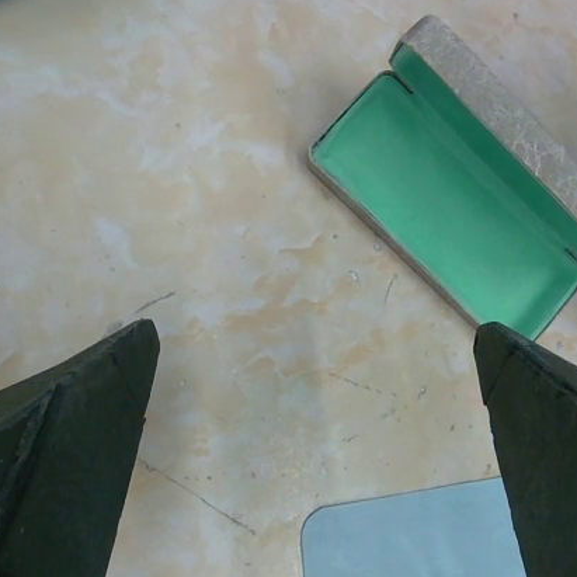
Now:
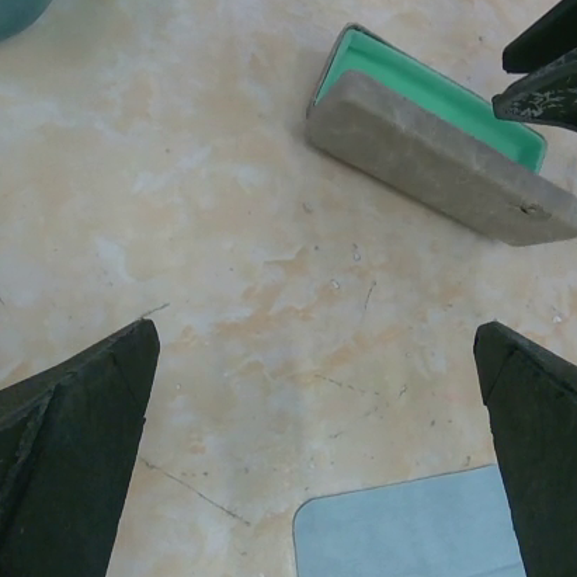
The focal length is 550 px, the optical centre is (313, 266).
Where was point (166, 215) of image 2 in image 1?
[174, 196]
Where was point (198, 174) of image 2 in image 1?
[210, 153]
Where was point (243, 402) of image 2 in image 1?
[252, 401]
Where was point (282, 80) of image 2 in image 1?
[304, 53]
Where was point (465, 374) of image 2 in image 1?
hidden
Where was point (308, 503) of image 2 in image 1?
[318, 511]
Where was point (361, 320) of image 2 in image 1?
[380, 316]
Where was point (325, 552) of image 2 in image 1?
[334, 564]
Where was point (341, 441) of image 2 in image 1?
[355, 445]
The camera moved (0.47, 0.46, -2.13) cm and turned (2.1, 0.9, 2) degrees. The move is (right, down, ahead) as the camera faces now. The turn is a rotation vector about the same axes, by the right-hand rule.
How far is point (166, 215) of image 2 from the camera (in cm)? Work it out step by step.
Match in image 1: (174, 196)
Lens distortion: small
Corrected for the turn = (174, 196) rotated by (-2.1, -0.9, -2) degrees = (163, 221)
Shift in y = 221 - 215 = 6 px, too small to triangulate
Depth by eye ~ 27.7 cm
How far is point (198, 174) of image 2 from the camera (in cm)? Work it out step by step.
Match in image 1: (210, 153)
Lens distortion: small
Corrected for the turn = (210, 153) rotated by (-2.1, -0.9, -2) degrees = (198, 177)
Shift in y = 177 - 174 = 3 px, too small to triangulate
Depth by eye ~ 29.3 cm
